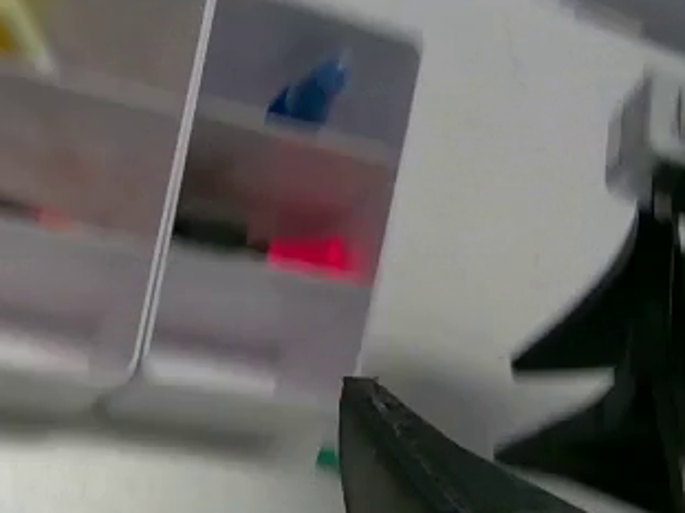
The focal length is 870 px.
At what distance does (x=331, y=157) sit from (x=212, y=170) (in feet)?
0.170

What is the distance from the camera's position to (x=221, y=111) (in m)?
0.337

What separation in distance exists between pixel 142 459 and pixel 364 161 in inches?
6.51

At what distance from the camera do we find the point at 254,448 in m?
0.414

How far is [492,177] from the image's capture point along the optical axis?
0.572 meters

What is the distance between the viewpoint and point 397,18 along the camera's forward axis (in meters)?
0.586

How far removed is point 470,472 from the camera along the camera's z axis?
0.101 metres

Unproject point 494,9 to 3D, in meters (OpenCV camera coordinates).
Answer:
(0.103, -0.172, 0.639)

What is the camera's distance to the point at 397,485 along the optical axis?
0.107 meters

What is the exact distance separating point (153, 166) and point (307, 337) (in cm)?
11.1

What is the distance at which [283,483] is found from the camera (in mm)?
415

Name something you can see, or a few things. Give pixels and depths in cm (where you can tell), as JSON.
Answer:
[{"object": "blue-capped glue bottle", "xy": [311, 91], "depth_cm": 35.4}, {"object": "pink-capped highlighter", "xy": [283, 247]}]

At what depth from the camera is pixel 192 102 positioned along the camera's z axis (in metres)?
0.329

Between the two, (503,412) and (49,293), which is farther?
(503,412)

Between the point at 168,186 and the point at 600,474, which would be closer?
the point at 168,186

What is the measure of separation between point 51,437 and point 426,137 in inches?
11.88

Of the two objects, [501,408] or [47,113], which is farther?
[501,408]

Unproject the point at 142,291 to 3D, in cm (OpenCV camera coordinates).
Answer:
(-7.7, 1.3, 32.7)
